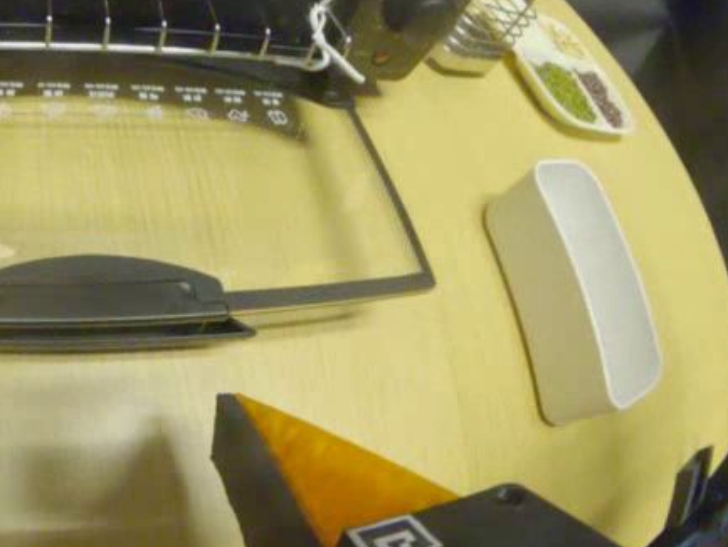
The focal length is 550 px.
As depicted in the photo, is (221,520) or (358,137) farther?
(358,137)

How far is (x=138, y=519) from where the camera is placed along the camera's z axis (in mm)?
166

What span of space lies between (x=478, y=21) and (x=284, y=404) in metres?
0.310

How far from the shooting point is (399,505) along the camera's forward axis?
0.353ft

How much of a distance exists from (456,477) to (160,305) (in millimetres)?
178

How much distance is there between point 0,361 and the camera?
15.7cm

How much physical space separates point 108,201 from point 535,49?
409 mm

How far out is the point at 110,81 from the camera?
221 millimetres

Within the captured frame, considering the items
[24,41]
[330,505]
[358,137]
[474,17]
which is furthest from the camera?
[474,17]

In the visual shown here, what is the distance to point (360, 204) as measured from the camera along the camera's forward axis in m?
0.269

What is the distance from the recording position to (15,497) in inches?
5.70

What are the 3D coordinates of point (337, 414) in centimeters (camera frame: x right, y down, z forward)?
(-0.6, 6.6, 22.3)

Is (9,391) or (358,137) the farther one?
(358,137)

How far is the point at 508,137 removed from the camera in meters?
0.371

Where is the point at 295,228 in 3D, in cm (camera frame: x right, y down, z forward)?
(-3.2, -2.3, 24.3)

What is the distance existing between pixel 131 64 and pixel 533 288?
0.821 ft

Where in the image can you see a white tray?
(577, 290)

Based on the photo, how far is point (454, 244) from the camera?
29.7 cm
